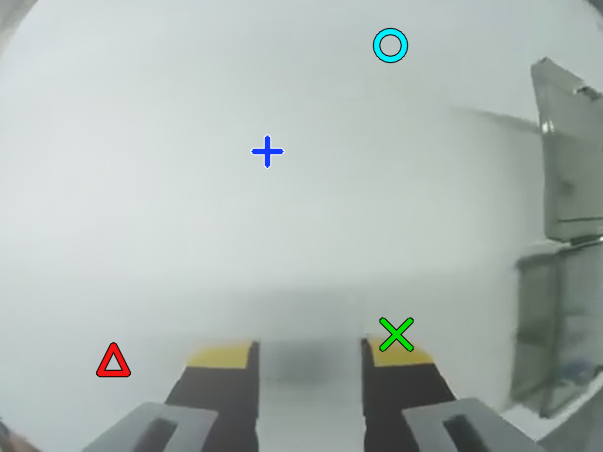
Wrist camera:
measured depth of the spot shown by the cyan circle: 177 mm
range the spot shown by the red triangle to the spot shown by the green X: 174 mm
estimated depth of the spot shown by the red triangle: 132 mm
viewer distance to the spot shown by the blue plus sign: 157 mm
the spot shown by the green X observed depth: 145 mm
